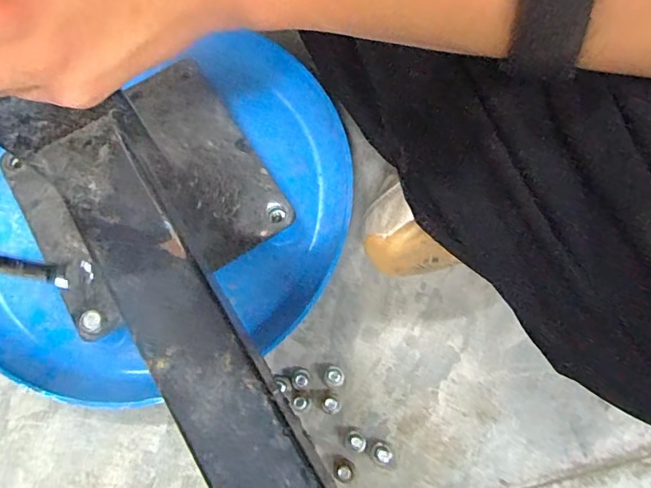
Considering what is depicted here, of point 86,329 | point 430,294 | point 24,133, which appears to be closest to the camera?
point 24,133

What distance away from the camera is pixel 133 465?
0.328 metres

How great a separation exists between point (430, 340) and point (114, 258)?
217 millimetres

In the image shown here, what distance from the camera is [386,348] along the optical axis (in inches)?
13.55

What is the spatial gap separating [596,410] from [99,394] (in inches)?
12.95

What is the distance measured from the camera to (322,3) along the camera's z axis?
167 mm

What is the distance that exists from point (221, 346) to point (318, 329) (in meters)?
0.143

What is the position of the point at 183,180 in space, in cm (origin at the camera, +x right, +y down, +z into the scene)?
(-9.6, -4.4, 33.7)

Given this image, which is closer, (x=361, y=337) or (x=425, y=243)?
(x=425, y=243)

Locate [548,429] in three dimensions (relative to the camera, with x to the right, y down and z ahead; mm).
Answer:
(148, 123, 327)

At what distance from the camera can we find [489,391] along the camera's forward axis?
33.5 centimetres

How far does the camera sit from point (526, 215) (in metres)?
0.193

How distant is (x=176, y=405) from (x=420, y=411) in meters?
0.184

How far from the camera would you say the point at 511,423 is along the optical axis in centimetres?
32.9

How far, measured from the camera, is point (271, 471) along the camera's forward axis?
7.81 inches

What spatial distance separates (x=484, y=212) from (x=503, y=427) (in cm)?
18.2

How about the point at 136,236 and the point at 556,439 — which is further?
the point at 556,439

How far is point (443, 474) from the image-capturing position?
1.056 feet

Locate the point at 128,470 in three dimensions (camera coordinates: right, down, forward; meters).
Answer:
(-0.130, 0.150, 0.327)

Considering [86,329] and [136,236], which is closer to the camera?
[136,236]

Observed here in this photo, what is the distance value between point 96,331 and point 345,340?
165 mm

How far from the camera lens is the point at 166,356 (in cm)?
21.2

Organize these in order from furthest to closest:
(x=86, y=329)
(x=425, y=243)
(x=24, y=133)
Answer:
1. (x=86, y=329)
2. (x=425, y=243)
3. (x=24, y=133)
